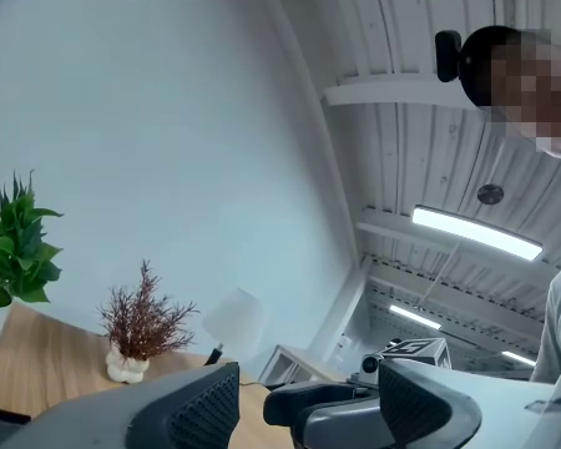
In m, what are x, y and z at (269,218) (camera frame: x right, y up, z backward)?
(-0.084, 0.046, -1.515)

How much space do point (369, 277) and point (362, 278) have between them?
1.019 ft

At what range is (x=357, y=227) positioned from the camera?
2509mm

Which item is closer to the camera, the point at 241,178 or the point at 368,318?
the point at 241,178

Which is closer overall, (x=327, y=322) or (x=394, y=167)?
(x=394, y=167)

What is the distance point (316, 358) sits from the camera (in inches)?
81.63

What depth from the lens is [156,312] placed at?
1.238 feet

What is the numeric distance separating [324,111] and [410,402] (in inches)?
74.46

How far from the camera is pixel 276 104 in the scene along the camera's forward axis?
1.354 metres

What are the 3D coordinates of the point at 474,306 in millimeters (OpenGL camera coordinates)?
(2922, -1094, -1797)

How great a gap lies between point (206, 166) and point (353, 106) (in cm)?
146.0

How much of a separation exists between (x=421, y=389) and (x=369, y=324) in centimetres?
433.6

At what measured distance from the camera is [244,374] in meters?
0.704

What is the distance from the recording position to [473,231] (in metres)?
1.006

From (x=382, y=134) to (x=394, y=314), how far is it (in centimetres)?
355.4

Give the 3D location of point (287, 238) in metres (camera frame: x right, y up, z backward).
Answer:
(0.061, -0.128, -1.701)

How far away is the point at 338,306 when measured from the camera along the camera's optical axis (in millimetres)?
2672

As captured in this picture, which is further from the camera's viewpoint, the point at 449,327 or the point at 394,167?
the point at 449,327

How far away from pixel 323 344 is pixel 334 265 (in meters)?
1.227

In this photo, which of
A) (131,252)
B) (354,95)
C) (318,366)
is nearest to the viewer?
(131,252)

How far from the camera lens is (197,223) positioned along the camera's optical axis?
3.638 ft

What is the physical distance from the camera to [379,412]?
7.1 cm

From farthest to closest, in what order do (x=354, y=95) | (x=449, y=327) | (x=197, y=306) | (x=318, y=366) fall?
(x=449, y=327), (x=318, y=366), (x=354, y=95), (x=197, y=306)
